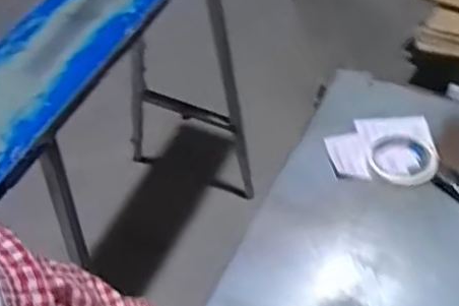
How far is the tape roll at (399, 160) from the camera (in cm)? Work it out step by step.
Endpoints: (368, 160), (439, 160)
Actual size ≈ 9.9 cm
Apparent size = 439 − 368 = 71 px
Focal length ≈ 640 px
Distance from the camera = focal length × actual size / apparent size = 640 × 9.9 / 71 = 89.2 cm
